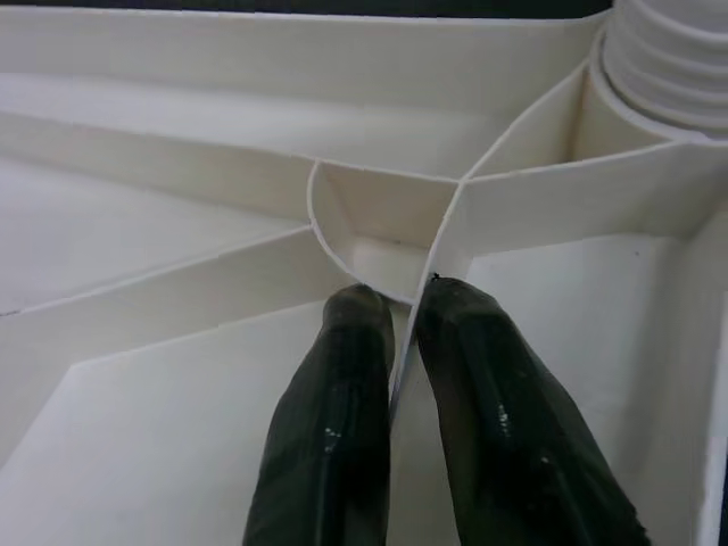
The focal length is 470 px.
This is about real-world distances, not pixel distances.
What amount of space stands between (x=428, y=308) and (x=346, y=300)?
0.050 ft

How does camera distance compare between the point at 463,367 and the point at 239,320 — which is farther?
the point at 239,320

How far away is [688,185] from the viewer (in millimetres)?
94

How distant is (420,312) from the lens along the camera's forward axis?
0.088 metres

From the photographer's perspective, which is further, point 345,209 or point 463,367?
point 345,209

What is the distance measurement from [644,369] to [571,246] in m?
0.033

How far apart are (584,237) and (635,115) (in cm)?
3.0

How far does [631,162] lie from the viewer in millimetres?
92

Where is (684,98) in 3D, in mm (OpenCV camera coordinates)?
(60, -33, 87)

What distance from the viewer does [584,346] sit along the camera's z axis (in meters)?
0.103

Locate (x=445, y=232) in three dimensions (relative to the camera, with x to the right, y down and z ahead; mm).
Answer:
(17, -8, 100)

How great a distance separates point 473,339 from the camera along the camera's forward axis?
69mm

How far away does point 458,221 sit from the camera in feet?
0.342

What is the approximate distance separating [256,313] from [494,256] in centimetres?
6.7

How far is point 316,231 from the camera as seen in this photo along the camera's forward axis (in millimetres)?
111

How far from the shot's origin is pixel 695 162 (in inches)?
3.48
